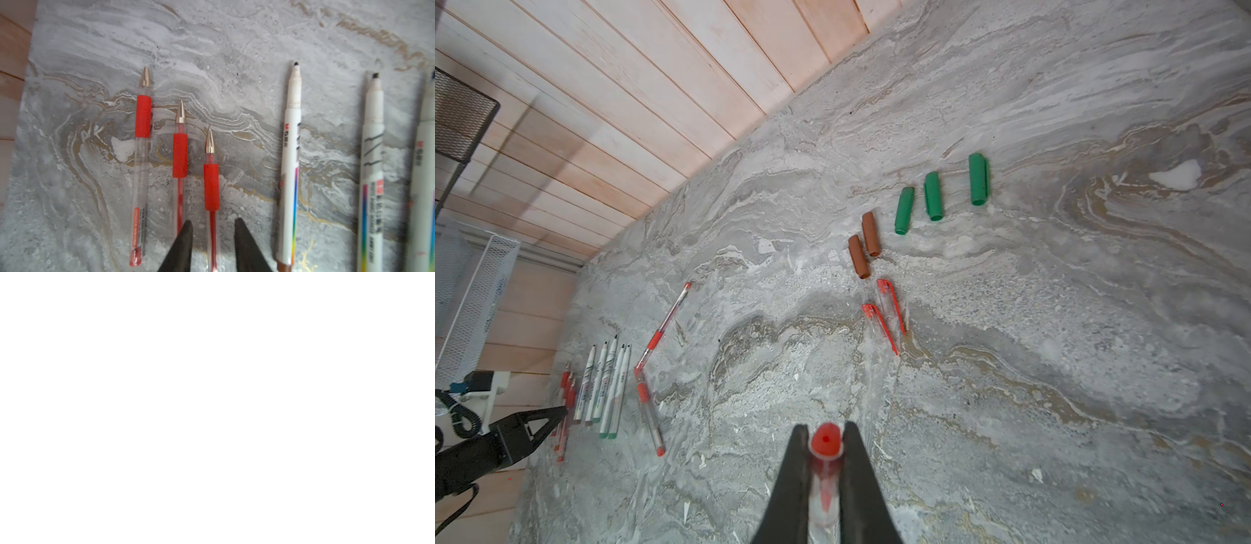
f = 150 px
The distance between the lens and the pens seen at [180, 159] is eleven centimetres.
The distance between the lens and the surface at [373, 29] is eleven centimetres.
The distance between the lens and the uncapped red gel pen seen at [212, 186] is ten centimetres.
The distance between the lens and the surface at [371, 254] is nine centimetres.
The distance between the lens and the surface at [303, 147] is eleven centimetres.
